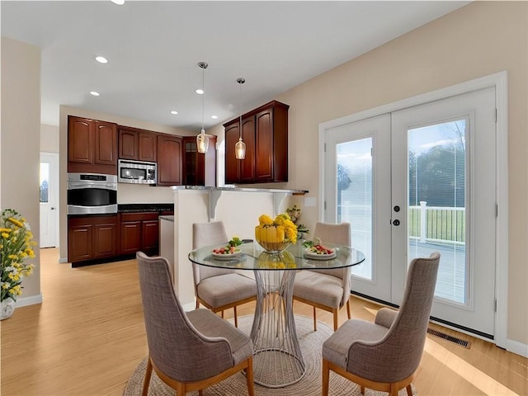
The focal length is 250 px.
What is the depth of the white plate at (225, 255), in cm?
157.1
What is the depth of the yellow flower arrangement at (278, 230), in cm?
163.8
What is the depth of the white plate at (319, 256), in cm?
159.1
